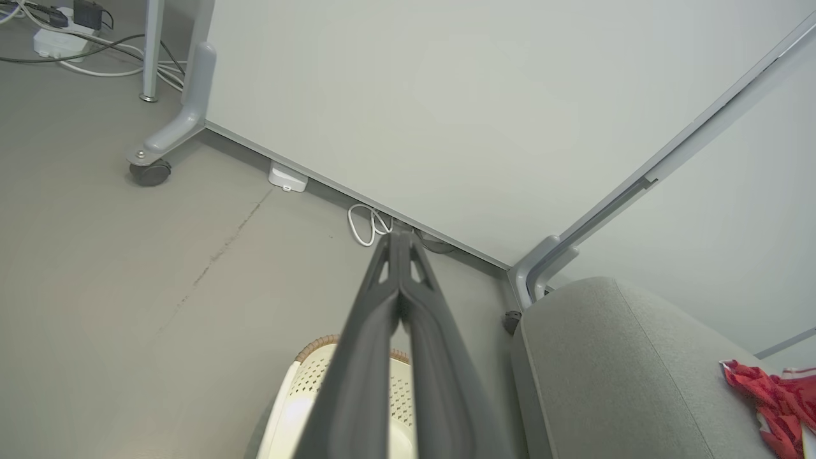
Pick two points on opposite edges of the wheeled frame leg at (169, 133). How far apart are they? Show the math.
Actual size ≈ 28.1 cm
Edge pixels: (138, 182), (215, 63)
Size in pixels = √((215 − 138)² + (182 − 63)²) = 142 px
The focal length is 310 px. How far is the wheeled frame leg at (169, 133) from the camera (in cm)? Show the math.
Depth = focal length × actual size ÷ size in pixels = 310 × 28.1 ÷ 142 = 61.3 cm
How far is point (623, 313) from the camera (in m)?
0.539
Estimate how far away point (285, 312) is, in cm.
56.6
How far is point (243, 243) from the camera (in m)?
0.620
